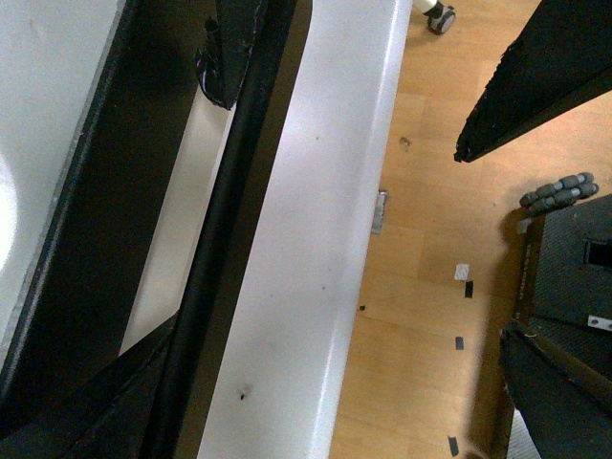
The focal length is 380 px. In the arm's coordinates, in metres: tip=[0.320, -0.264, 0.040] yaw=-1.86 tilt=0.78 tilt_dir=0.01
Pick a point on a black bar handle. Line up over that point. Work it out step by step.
Black bar handle: pixel (212, 269)
Going straight down, the gripper lands at: (401, 318)
Error right in the image ≈ -0.020 m
Error up in the image ≈ 0.009 m
Image right, in the arm's axes = (cos(yaw), sin(yaw)) = (cos(-1.86), sin(-1.86)) = (-0.285, -0.958)
Image up, in the arm's axes = (-sin(yaw), cos(yaw)) = (0.958, -0.285)
Move = error right · image right + error up · image up = -0.020 · (-0.285, -0.958) + 0.009 · (0.958, -0.285) = (0.014, 0.017) m
New position = tip + move = (0.320, -0.264) + (0.014, 0.017) = (0.334, -0.247) m
Length of the move = √(0.014² + 0.017²) = 0.022 m
Lined up before moving (within 0.02 m)? 0.022 ≥ 0.02, so no
